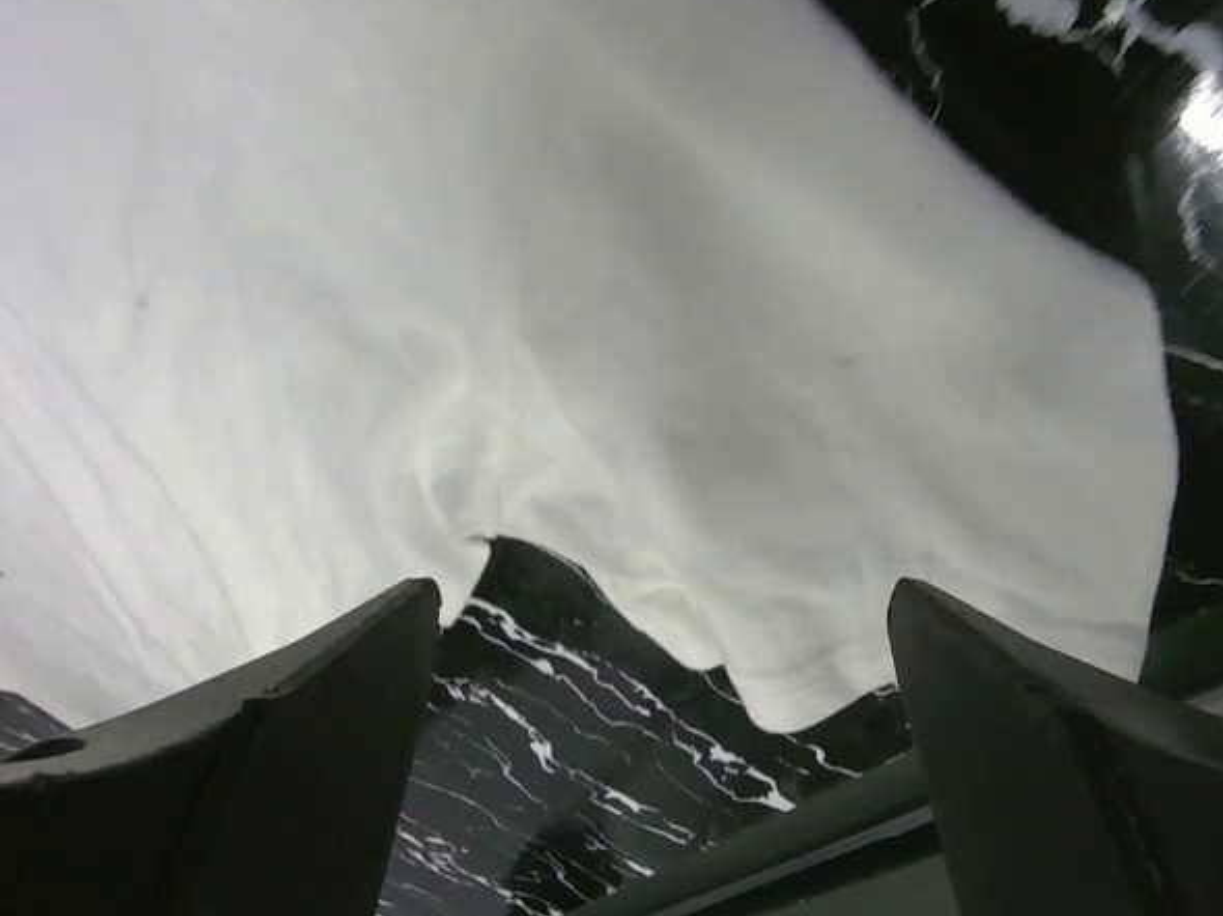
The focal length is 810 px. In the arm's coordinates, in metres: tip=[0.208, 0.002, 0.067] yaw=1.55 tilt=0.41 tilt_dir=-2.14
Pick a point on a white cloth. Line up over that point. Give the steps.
White cloth: at (388, 276)
Where the gripper would land: (752, 428)
Offset right in the image ≈ -0.094 m
Offset up in the image ≈ 0.027 m
Image right, in the arm's axes = (cos(yaw), sin(yaw)) = (cos(1.55), sin(1.55)) = (0.021, 1.000)
Image up, in the arm's axes = (-sin(yaw), cos(yaw)) = (-1.000, 0.021)
Move = offset right × image right + offset up × image up = -0.094 × (0.021, 1.000) + 0.027 × (-1.000, 0.021) = (-0.029, -0.093) m
New position = tip + move = (0.208, 0.002) + (-0.029, -0.093) = (0.179, -0.091) m
Distance to move = √((-0.029)² + (-0.093)²) = 0.097 m
Lined up to begin with (within 0.02 m)? 0.097 ≥ 0.02, so no
